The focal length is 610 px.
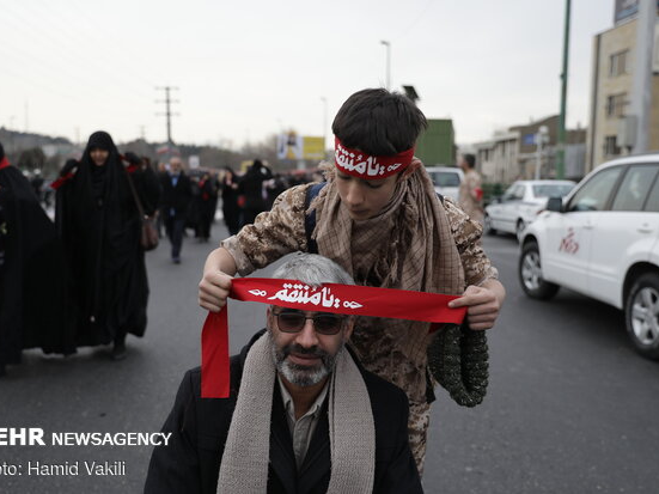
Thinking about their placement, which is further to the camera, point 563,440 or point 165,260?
point 165,260

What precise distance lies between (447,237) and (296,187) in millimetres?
625

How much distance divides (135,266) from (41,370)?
121 centimetres

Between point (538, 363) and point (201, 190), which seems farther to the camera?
point (201, 190)

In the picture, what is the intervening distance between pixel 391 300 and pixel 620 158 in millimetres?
5650

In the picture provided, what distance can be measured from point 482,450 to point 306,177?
32.1m

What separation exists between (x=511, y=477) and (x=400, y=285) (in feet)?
6.38

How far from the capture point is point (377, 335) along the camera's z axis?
2291mm

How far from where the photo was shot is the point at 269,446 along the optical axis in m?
2.01

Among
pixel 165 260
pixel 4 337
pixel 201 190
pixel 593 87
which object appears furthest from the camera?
pixel 593 87

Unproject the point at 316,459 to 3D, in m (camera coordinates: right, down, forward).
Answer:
(-0.04, 0.70, 2.01)

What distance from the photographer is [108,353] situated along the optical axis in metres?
5.77

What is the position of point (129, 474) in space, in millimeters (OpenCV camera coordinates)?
(-1136, 1292, 3432)

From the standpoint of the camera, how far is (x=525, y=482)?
3.39m

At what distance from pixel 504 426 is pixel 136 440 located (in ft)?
7.97

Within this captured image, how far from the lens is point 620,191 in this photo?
6.47m

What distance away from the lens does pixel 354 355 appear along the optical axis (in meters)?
2.29

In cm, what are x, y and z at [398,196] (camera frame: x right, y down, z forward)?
(23, -17, 200)

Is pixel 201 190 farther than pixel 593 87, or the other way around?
pixel 593 87

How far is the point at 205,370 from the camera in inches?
81.8

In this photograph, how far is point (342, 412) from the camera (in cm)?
205

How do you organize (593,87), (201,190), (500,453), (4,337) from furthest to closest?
(593,87), (201,190), (4,337), (500,453)

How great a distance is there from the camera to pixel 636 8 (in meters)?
13.2
